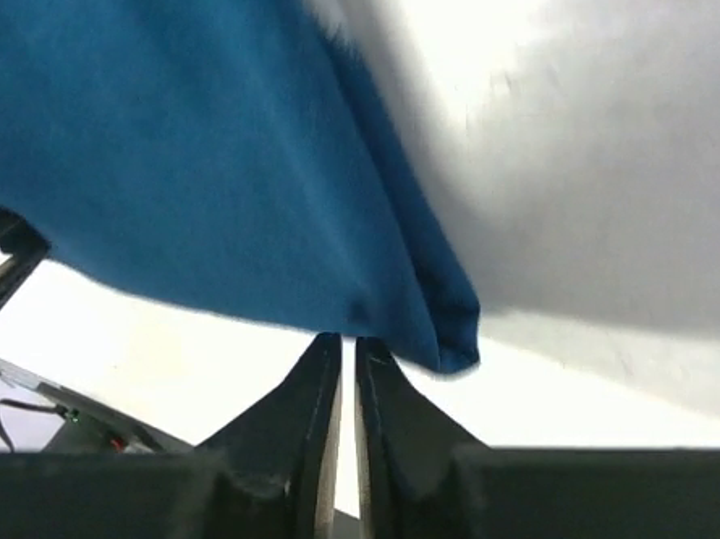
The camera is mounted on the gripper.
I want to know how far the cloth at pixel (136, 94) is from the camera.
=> around 12.5 centimetres
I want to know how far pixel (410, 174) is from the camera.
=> around 12.0 centimetres
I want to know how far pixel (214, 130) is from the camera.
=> around 12.2 centimetres
